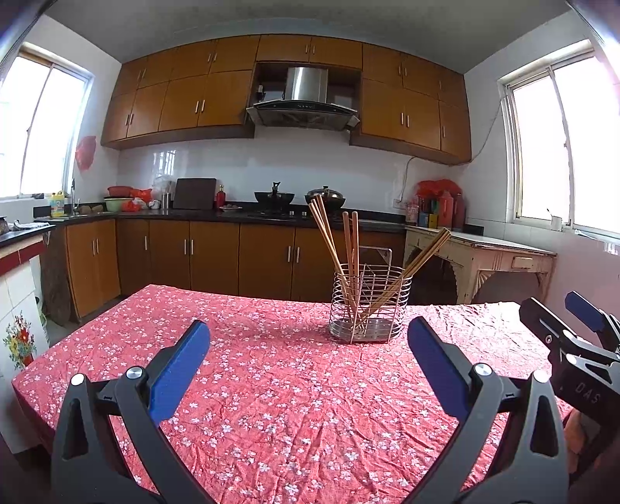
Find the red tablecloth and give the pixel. (x=271, y=388)
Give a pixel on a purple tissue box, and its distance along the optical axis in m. I'd need a view that shows the purple tissue box, and this one doesn't.
